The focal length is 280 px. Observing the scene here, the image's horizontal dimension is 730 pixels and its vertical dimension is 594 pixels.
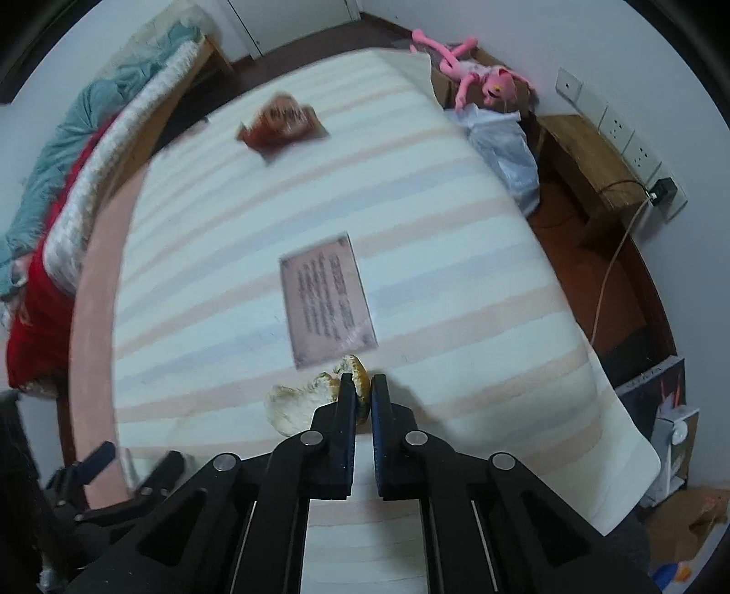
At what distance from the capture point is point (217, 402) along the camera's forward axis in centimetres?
16.3

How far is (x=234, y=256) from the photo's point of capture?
193 millimetres

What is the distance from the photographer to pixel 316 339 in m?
0.158

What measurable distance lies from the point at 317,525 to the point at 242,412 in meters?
0.083

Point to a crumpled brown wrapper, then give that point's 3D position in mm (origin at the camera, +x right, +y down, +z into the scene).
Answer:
[280, 123], at (-70, -160, 196)

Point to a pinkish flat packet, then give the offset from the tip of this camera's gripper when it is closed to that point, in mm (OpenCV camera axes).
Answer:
[326,299], offset (-22, -43, 34)

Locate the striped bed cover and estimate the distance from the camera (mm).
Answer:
(456, 283), 148 mm

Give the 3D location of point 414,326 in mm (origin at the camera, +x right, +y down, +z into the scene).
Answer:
(28, 9, 147)

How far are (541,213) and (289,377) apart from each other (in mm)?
722

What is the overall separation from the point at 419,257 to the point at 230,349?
13.3 cm

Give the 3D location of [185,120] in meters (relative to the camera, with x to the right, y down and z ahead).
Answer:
(-1.194, -1.277, 1.291)

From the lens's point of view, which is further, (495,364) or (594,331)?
(594,331)

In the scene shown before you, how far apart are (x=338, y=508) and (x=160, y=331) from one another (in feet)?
0.638

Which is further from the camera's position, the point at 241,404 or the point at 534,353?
the point at 241,404

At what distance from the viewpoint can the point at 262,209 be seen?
19.9 cm

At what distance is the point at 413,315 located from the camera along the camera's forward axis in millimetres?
149

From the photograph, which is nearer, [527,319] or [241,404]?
[527,319]

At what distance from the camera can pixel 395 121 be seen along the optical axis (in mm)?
197

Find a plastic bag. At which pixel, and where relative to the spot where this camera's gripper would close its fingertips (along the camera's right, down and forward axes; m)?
(502, 146), offset (0.340, -0.436, 0.411)

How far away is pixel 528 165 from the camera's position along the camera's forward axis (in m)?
0.538

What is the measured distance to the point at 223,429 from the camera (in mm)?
156
